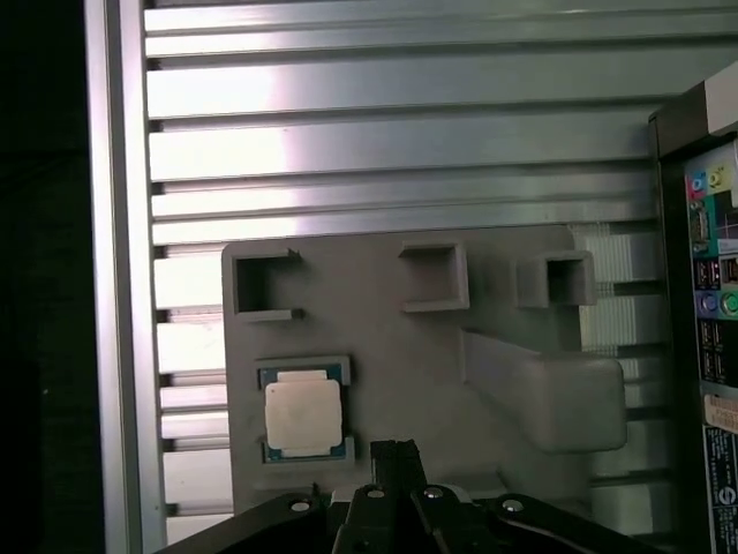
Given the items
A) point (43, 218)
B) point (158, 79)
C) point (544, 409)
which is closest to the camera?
point (544, 409)

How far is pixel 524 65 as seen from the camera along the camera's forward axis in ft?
0.960

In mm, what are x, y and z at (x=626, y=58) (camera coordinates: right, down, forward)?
(169, -145, 294)

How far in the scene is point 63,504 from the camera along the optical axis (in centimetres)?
108.1

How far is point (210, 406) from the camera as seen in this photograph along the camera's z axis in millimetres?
282

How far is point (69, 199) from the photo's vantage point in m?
1.100

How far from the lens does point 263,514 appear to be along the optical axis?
102 millimetres

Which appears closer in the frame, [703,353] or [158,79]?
[703,353]

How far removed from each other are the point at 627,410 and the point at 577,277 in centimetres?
10.3

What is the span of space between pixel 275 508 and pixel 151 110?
0.268 m

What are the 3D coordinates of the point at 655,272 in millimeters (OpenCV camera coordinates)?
(185, -6, 290)

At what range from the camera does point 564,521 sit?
0.104 m

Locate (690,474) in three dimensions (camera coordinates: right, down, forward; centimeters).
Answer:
(19.5, 11.6, 27.2)

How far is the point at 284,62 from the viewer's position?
0.290 metres

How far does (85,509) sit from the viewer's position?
42.60 inches

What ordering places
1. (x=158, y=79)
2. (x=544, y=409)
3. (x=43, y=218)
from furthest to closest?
(x=43, y=218) > (x=158, y=79) > (x=544, y=409)

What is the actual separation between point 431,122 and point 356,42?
7.1cm

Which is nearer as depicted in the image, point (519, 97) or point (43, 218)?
point (519, 97)

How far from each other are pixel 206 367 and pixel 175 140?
5.66 inches

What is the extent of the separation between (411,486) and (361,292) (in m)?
0.161

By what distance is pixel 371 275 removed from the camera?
0.280 metres

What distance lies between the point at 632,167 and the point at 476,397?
0.585 ft

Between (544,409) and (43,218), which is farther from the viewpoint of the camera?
(43,218)
